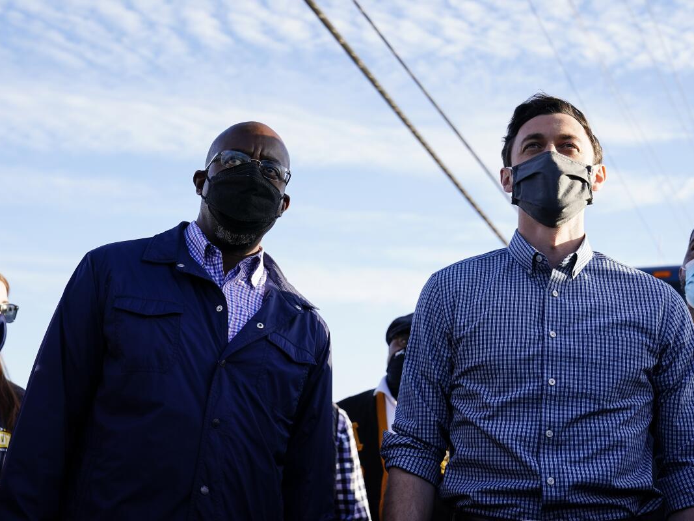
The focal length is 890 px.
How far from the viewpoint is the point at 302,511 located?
3271mm

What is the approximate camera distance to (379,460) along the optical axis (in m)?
6.03

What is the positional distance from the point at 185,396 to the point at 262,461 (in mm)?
360

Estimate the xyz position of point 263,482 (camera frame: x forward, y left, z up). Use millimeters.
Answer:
(3151, 297, -784)

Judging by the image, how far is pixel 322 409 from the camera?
11.2 feet

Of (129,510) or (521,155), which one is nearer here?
(129,510)

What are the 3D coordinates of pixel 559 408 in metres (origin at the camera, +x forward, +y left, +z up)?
(3.04, -0.73, -0.50)

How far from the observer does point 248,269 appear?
11.8 feet

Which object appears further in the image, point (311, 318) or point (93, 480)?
point (311, 318)

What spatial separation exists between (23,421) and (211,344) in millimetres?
680

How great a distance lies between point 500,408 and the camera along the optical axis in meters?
3.08

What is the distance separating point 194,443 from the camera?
305 centimetres

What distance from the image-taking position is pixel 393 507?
3141 millimetres

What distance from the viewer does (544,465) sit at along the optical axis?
9.73 feet

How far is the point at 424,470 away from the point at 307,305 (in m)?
0.83

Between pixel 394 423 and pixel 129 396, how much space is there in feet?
3.18

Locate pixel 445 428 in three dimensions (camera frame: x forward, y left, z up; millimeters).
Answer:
(3268, -361, -616)

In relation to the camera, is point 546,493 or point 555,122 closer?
point 546,493

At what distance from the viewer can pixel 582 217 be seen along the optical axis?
3.53 metres

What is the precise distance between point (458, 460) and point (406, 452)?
7.5 inches
